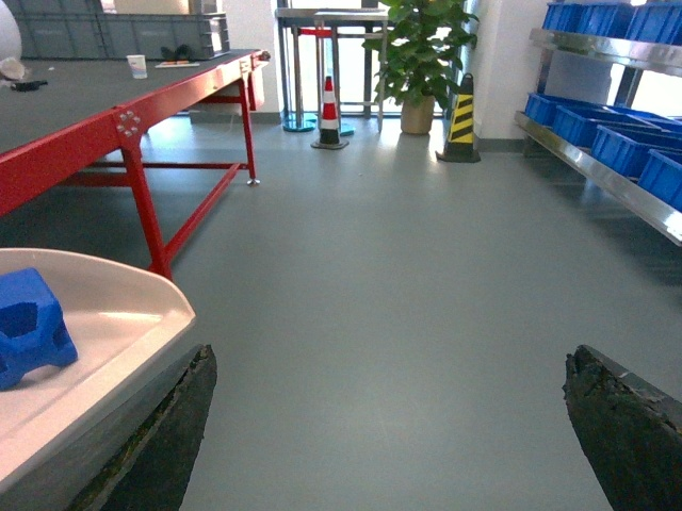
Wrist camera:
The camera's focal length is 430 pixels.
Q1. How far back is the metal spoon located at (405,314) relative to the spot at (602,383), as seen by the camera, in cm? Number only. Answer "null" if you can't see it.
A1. null

Q2. How far from the camera would you say the spot at (57,327) is, in cm? Number only.
A2. 25.5

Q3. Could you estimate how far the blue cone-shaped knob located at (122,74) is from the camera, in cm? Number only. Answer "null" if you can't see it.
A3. null

Q4. Where along the depth axis is the tray located at (117,319), counting from the camera, in cm? Number only. Answer "null" if you can't see it.
A4. 30.3

